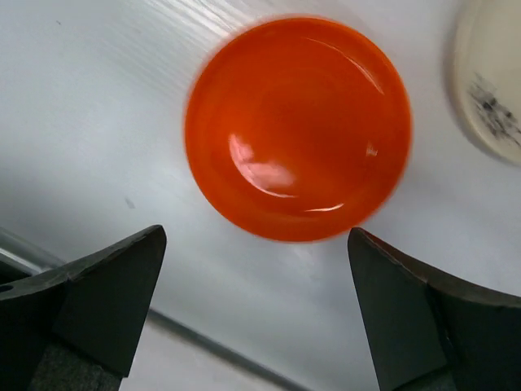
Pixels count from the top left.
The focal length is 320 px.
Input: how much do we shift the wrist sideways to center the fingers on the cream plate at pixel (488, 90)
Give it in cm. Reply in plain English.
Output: Compared with the fingertips, the cream plate at pixel (488, 90) sits off to the side by 15.2 cm to the right.
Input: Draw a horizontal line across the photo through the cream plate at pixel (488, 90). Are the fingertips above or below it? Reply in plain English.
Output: In the photo, the fingertips are below the cream plate at pixel (488, 90).
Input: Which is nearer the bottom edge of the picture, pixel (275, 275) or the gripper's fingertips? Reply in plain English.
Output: Pixel (275, 275) is nearer the bottom of the picture than the gripper's fingertips.
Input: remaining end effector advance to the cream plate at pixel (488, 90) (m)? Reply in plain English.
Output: Counting only the direction the gripper points, the cream plate at pixel (488, 90) is ahead of the jaw tips by 0.108 m.
